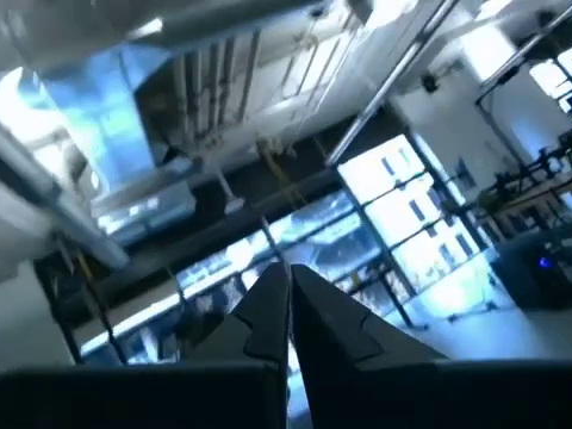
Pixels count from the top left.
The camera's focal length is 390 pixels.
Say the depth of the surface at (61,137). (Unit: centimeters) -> 253.7
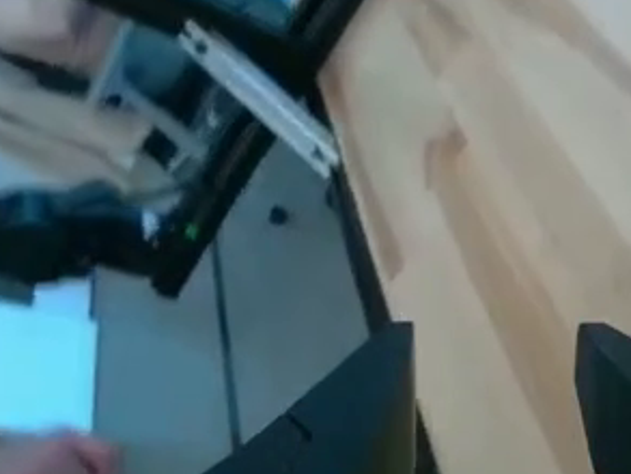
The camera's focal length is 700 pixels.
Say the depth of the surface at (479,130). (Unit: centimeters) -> 36.8
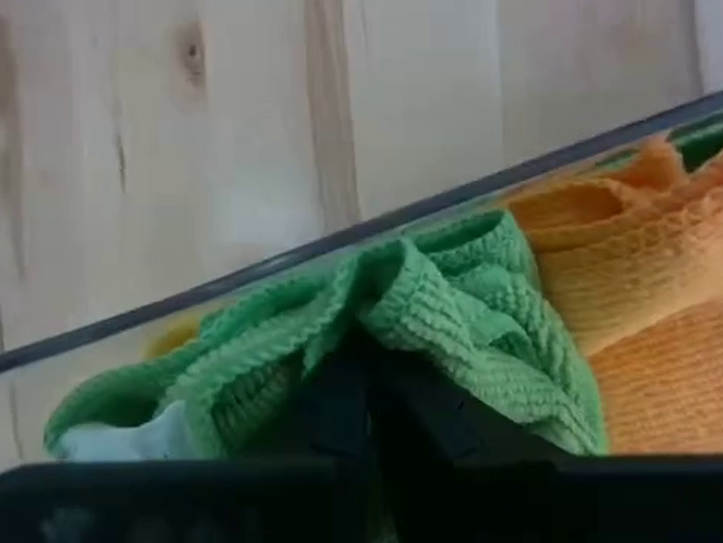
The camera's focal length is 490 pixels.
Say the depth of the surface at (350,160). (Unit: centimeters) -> 15.3
